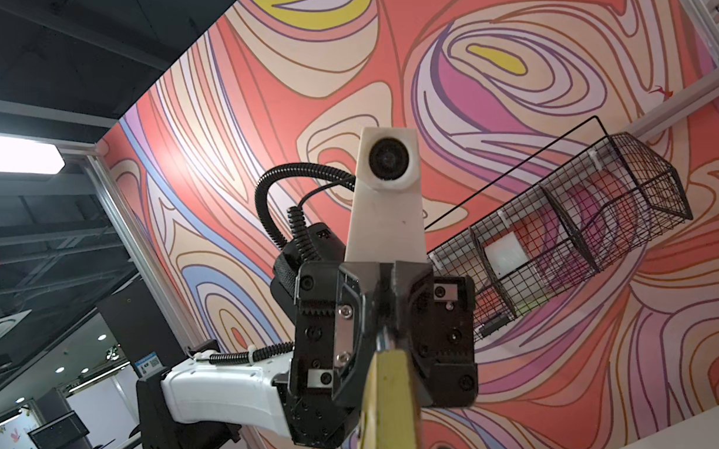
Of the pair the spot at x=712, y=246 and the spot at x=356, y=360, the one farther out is the spot at x=712, y=246.
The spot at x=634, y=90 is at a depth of five hundred seventy-eight millimetres.
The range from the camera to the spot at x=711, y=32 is five hundred thirty-two millimetres.
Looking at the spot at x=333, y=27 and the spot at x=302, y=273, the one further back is the spot at x=333, y=27.
